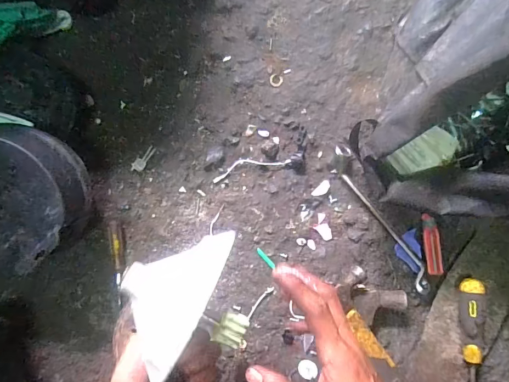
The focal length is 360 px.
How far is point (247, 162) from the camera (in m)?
0.535
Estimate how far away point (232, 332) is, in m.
0.296
